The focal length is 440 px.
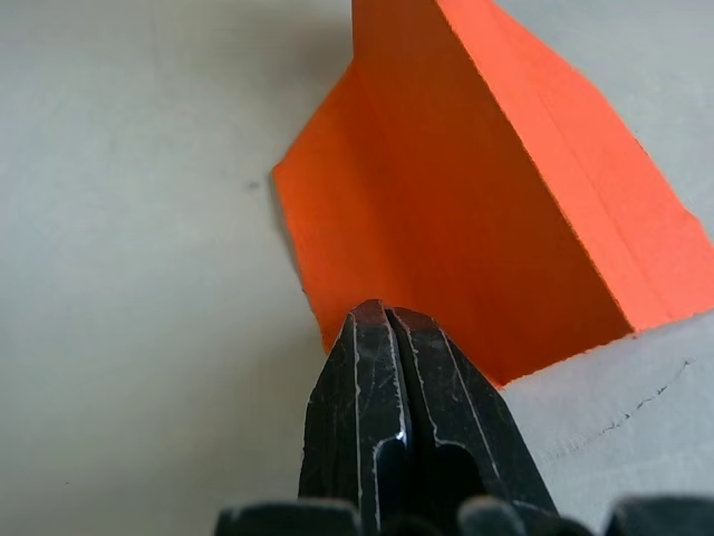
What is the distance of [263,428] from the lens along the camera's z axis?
94 mm

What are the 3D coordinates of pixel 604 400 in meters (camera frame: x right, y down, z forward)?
(0.056, 0.031, 0.098)

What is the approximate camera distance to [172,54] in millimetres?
146

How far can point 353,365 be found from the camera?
69 millimetres

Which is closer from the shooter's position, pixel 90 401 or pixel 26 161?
pixel 90 401

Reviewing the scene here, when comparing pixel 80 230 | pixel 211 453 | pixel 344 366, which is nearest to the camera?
pixel 344 366

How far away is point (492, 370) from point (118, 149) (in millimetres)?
120

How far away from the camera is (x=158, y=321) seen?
10.6 cm

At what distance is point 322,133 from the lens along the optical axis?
0.13 metres

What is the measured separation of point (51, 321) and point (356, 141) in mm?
92

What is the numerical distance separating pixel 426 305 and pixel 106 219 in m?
0.09

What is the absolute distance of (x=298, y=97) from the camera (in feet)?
0.46

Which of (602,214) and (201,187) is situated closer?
(602,214)

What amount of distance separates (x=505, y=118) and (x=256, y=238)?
0.231 ft

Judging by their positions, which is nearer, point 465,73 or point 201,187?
point 465,73

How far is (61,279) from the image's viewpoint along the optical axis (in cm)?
10.9

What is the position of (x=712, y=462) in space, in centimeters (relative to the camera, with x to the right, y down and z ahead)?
(7.7, 4.3, 9.3)

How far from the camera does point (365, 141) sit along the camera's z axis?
128 mm

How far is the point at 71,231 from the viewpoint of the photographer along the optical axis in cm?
11.5

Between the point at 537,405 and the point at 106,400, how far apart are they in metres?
0.10

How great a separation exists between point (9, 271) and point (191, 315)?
1.91 inches

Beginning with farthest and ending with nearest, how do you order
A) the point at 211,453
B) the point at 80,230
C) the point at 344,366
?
the point at 80,230 → the point at 211,453 → the point at 344,366

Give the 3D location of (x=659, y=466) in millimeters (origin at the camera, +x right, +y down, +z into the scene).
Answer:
(65, 43, 93)
